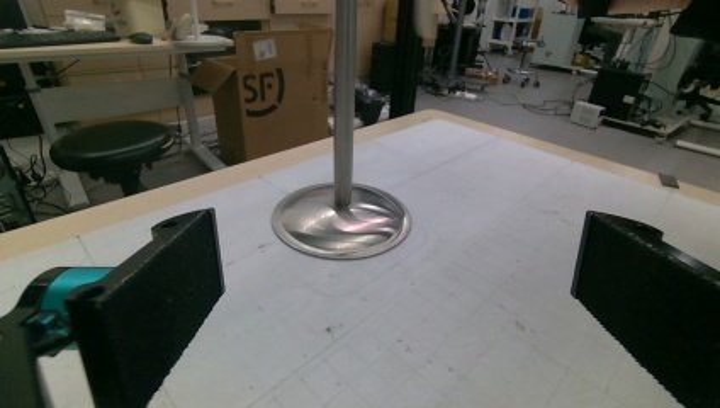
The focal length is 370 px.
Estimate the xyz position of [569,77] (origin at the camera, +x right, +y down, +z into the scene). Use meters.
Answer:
(2.510, -1.519, 4.387)

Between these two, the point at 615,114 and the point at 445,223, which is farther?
the point at 615,114

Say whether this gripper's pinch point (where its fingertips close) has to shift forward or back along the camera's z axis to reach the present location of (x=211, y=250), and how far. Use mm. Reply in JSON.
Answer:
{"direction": "back", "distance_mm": 31}

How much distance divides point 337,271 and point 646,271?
277mm

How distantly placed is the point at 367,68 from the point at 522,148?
3.068m

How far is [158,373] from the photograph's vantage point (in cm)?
6.4

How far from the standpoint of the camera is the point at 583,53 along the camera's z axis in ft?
13.362

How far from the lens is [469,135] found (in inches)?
26.42

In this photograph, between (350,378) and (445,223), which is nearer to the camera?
(350,378)

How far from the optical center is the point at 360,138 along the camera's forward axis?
2.056 ft

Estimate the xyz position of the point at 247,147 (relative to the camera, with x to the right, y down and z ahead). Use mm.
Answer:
(-538, -271, 1752)

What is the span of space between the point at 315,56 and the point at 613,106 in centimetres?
243.9

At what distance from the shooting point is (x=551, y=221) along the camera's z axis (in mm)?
422

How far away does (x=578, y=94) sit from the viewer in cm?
360.2

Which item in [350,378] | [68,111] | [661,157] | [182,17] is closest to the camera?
[350,378]

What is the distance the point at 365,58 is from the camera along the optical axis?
3.403 m

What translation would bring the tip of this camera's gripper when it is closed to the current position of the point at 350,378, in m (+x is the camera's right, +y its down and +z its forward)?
(-0.016, 0.107, 0.127)

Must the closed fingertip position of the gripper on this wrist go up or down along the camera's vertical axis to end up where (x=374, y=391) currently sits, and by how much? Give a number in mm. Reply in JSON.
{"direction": "down", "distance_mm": 112}

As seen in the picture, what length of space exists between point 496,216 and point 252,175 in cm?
31.1

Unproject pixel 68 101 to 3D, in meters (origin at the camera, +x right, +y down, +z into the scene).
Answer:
(-1.283, -0.453, 1.608)

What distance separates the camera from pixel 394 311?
11.52 inches

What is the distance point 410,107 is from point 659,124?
2.377m

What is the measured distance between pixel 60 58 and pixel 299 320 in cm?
141.7

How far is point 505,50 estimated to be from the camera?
4411mm

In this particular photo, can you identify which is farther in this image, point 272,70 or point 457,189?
point 272,70

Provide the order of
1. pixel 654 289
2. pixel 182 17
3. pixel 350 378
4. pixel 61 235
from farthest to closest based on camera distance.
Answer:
pixel 182 17 → pixel 61 235 → pixel 350 378 → pixel 654 289

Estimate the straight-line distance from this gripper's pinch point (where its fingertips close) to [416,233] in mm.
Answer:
281
